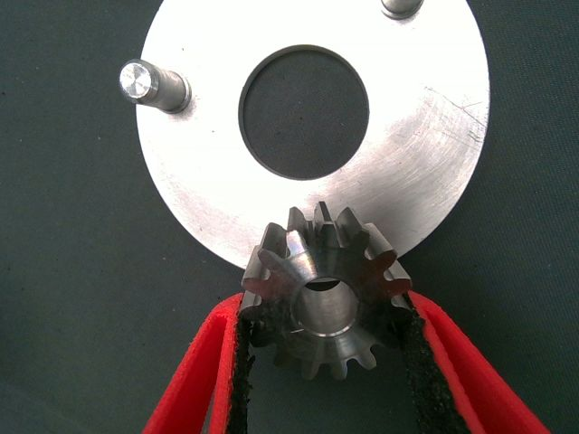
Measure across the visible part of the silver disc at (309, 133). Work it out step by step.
Real size ≈ 13.5 cm
Edges: (139, 133), (484, 133)
Size in the image = 484 - 139 = 345 px
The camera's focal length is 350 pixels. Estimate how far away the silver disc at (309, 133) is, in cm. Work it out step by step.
Depth = focal length * real size / size in the image = 350 * 13.5 / 345 = 13.7 cm
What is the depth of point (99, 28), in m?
0.143
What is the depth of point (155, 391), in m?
0.175
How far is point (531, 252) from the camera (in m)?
0.141
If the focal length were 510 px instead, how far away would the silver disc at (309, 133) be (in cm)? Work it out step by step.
Depth = focal length * real size / size in the image = 510 * 13.5 / 345 = 20.0 cm
